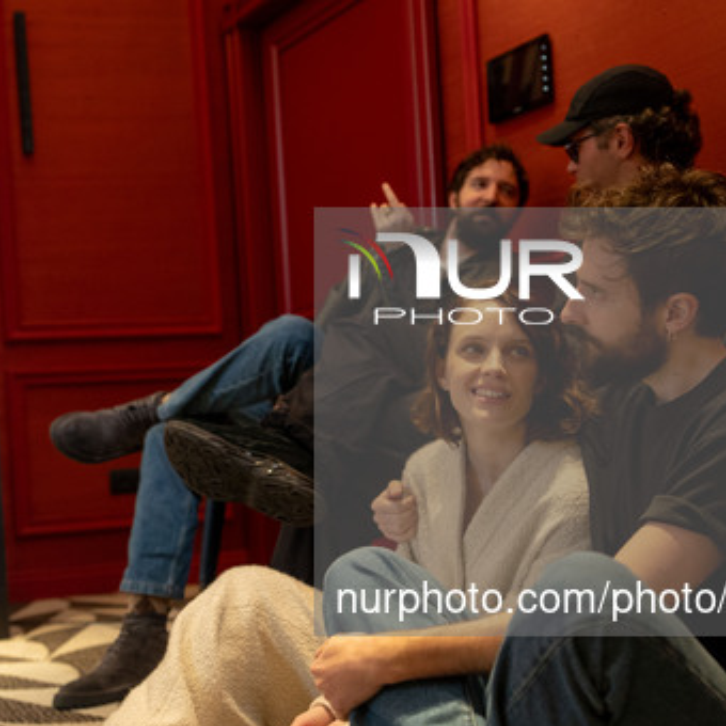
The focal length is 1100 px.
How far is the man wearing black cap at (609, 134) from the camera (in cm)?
192.6
